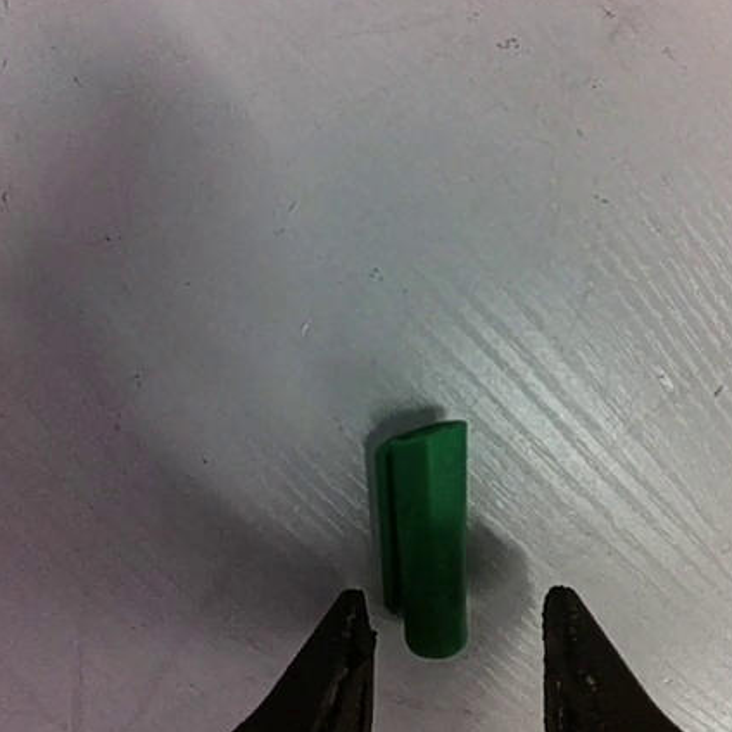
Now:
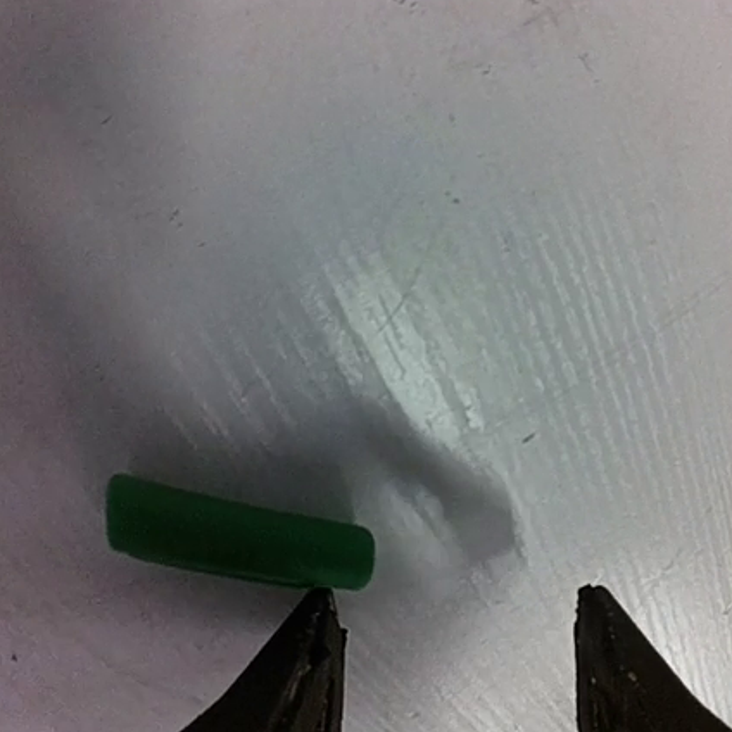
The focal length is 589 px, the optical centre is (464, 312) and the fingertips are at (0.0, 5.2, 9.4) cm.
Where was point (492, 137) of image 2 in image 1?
[617, 139]
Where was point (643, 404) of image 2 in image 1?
out of view
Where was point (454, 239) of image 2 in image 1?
[612, 232]
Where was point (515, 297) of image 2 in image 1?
[675, 270]
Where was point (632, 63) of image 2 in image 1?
[706, 42]
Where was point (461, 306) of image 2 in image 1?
[634, 288]
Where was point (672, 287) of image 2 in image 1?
out of view
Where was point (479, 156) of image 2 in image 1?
[611, 157]
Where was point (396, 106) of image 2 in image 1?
[532, 135]
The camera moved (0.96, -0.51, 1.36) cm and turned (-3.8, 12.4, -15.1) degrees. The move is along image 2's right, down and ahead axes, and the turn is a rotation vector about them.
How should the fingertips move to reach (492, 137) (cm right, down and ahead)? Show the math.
Match in image 1: (617, 139)
Lens distortion: too large to triangulate
Depth by eye ≈ 9.2 cm
Right of the camera = (x − centre x) × depth / focal length = (492 − 464) × 9.2 / 589 = 0.4 cm
Down from the camera = (y − centre y) × depth / focal length = (137 − 312) × 9.2 / 589 = -2.7 cm
From the fingertips = (right, down, depth) − fingertips = (0.4, -2.7, 9.2) − (0.0, 5.2, 9.4) = (0.4, -7.9, -0.2) cm
If I closed now, would that point be between the fingertips? no
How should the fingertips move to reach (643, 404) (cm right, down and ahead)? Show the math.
Match in image 1: out of view, so can't triangulate
Depth by eye ≈ 11.3 cm
Right of the camera ≈ 3.6 cm
Down from the camera ≈ 1.8 cm
From the fingertips = (right, down, depth) − fingertips = (3.6, 1.8, 11.3) − (0.0, 5.2, 9.4) = (3.6, -3.4, 1.9) cm
If I closed now, would that point be between the fingertips? no
